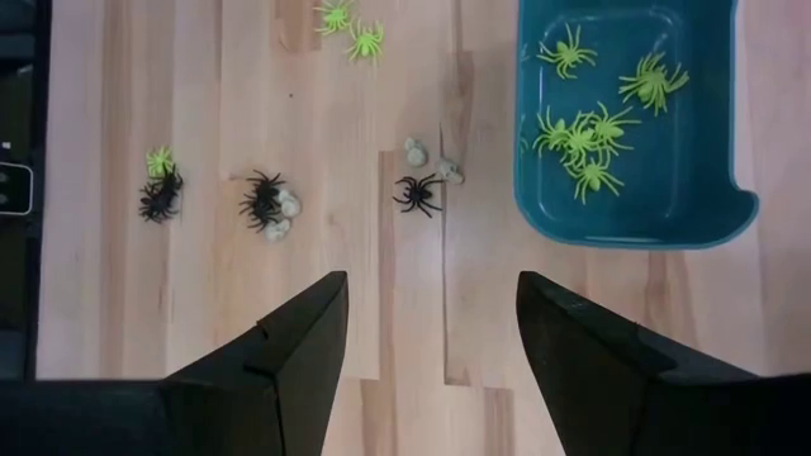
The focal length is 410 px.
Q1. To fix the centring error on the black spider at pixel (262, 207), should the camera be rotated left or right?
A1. Left

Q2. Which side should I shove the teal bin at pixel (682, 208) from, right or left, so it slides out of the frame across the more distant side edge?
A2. Right

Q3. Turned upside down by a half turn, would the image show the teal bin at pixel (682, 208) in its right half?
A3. No

